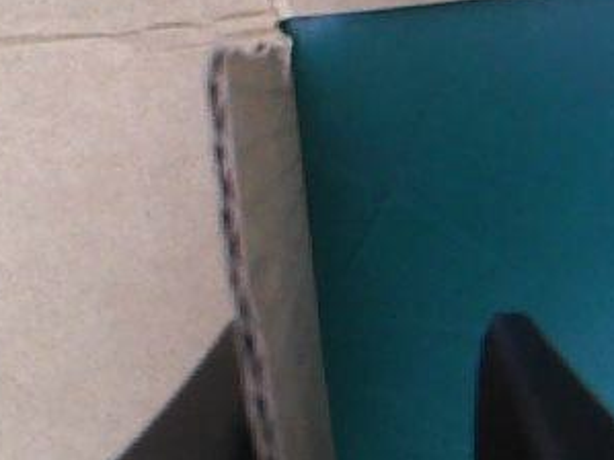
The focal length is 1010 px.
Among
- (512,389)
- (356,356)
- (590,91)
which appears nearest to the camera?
(512,389)

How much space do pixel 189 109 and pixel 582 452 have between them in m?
0.092

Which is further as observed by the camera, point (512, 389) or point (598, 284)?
point (598, 284)

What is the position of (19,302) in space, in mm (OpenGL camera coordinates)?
(-50, -12, -183)

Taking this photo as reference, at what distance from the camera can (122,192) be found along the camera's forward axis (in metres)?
0.170

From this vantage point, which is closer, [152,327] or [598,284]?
[598,284]

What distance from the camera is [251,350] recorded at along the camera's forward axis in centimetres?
10.7

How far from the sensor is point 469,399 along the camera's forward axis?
16.3cm

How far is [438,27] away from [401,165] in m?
0.022

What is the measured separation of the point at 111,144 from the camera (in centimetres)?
16.7

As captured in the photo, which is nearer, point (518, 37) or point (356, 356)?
point (518, 37)

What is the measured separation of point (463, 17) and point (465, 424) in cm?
6.5

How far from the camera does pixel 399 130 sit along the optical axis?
152 mm

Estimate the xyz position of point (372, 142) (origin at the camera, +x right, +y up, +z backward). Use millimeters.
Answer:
(10, 13, -154)

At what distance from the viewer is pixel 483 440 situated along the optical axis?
0.367 ft

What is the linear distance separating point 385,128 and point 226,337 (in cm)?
5.0

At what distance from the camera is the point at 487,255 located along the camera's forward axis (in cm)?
15.5

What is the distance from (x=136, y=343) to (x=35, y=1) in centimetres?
6.0

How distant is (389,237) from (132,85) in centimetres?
4.8

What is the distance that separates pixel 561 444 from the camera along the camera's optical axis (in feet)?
0.297

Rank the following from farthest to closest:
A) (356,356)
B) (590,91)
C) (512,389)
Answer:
(356,356), (590,91), (512,389)

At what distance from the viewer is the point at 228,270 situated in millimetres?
163

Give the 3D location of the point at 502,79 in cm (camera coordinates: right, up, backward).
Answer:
(2.8, 2.2, -14.5)
